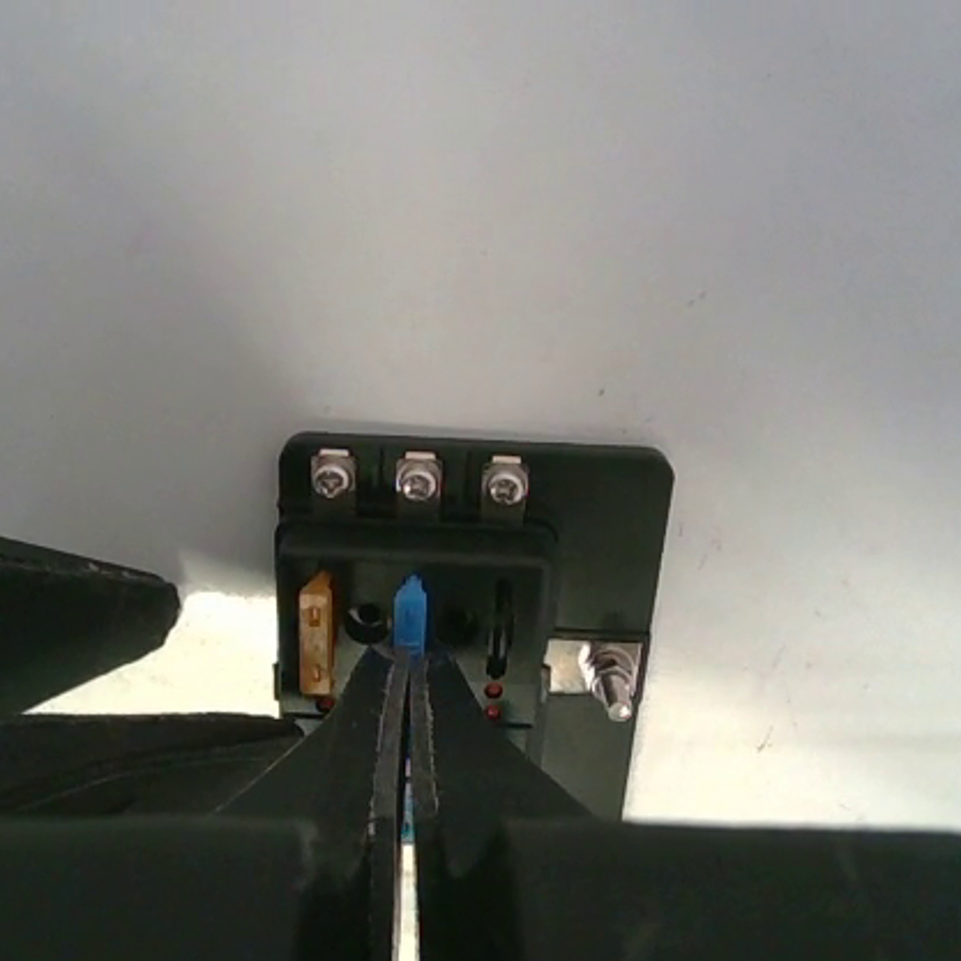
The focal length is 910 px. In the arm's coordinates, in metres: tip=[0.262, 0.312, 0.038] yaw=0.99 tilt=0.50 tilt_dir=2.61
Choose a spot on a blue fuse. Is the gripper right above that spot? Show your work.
Blue fuse: pixel (411, 604)
Where the gripper would land: (395, 642)
Offset right in the picture ≈ 0.003 m
Offset up in the picture ≈ 0.009 m
Picture right, in the arm's axes = (cos(yaw), sin(yaw)) = (cos(0.99), sin(0.99)) = (0.549, 0.836)
Picture up, in the arm's axes = (-sin(yaw), cos(yaw)) = (-0.836, 0.549)
Move = offset right * picture right + offset up * picture up = 0.003 * (0.549, 0.836) + 0.009 * (-0.836, 0.549) = (-0.006, 0.007) m
Goal = tip + move = (0.262, 0.312) + (-0.006, 0.007) = (0.256, 0.319) m
Length of the move = sqrt((-0.006)^2 + 0.007^2) = 0.009 m
Lined up (within 0.02 m)? 0.009 < 0.02, so yes
